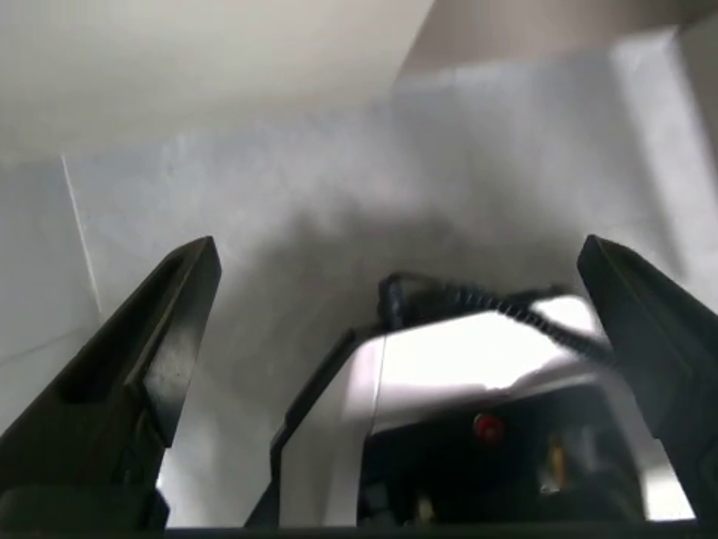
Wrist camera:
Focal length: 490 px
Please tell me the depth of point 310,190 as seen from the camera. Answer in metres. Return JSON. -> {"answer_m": 0.675}
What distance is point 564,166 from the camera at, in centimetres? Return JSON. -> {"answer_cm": 72.7}
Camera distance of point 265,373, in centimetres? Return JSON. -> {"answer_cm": 71.4}
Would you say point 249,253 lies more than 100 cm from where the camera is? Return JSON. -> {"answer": false}
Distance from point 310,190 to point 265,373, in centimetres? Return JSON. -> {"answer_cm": 27.2}
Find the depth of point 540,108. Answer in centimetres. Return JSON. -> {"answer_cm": 70.8}
